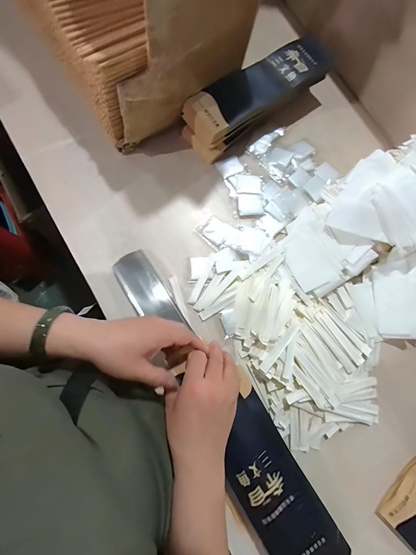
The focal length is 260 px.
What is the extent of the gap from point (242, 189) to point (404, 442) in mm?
475

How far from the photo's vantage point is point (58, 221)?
1.398 feet

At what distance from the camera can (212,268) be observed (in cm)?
42.0

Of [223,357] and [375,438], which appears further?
[375,438]

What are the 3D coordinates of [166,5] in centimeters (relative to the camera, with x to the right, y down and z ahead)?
(-4.7, -30.5, 29.0)

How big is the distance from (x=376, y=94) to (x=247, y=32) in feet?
0.954

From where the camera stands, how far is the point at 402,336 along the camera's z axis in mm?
397

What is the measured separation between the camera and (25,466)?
183mm

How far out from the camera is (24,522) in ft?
0.541

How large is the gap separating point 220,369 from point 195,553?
0.169 m

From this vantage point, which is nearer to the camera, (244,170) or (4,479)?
(4,479)

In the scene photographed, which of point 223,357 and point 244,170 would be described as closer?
point 223,357

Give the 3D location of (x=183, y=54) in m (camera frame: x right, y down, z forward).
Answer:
(-0.033, -0.306, 0.354)

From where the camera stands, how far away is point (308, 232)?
0.418m

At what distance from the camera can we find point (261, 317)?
1.304 feet

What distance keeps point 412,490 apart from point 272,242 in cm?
40.4

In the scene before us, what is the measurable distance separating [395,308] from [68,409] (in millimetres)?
463

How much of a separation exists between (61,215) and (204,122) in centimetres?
28.1

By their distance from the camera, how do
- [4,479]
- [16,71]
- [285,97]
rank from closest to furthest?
[4,479] < [285,97] < [16,71]

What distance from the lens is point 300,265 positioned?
42.8cm

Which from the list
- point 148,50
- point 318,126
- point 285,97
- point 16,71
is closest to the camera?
point 148,50

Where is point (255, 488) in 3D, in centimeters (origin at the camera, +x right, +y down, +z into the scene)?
(6.0, 26.6, 32.6)

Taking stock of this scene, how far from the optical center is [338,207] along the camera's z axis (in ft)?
1.295
